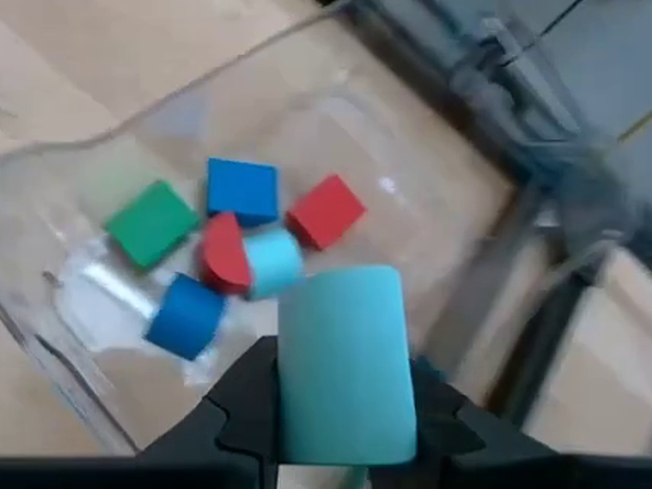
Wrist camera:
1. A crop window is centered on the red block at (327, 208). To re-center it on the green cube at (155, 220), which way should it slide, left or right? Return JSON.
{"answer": "left"}
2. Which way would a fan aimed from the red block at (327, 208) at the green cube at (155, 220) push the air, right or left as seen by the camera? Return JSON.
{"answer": "left"}
